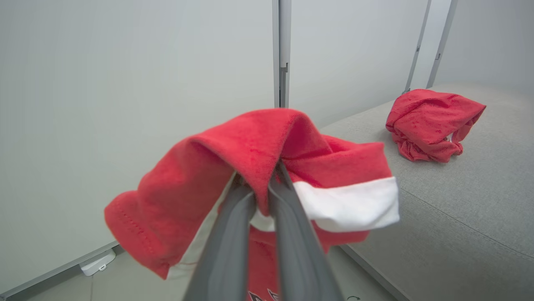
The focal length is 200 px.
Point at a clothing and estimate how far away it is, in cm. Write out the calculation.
Position in the image: (432, 115)
Endpoints: (417, 160), (444, 92)
Span in the image = √((444 - 417)² + (160 - 92)²) = 73 px
Real span ≈ 15.0 cm
Distance = focal length × real span / span in the image = 200 × 15.0 / 73 = 41.1 cm
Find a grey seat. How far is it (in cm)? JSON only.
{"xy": [453, 254], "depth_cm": 31.7}
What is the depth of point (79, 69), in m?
0.428
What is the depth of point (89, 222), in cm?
55.7
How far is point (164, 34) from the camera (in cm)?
49.8
